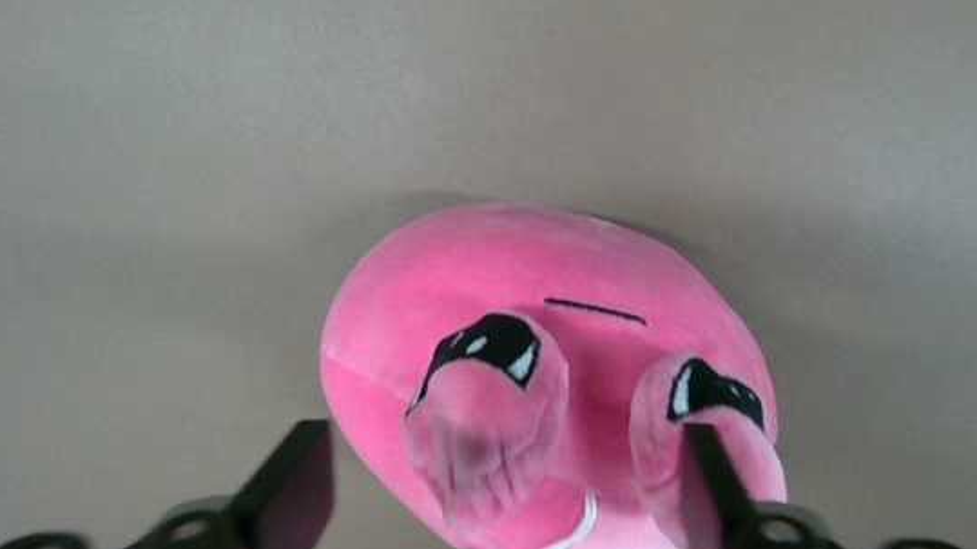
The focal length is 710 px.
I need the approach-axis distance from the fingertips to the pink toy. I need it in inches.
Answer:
1.1 in.
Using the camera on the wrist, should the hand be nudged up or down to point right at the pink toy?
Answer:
Up.
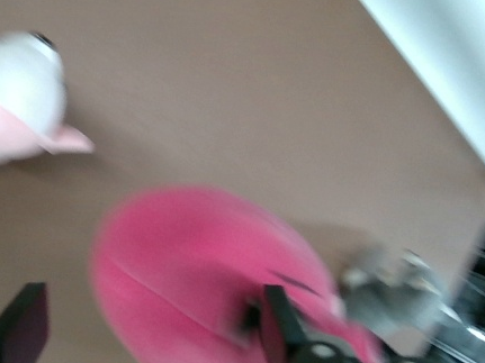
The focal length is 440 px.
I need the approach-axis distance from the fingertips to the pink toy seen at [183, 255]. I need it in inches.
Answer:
0.4 in.
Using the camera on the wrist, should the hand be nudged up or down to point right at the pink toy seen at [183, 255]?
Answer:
Up.
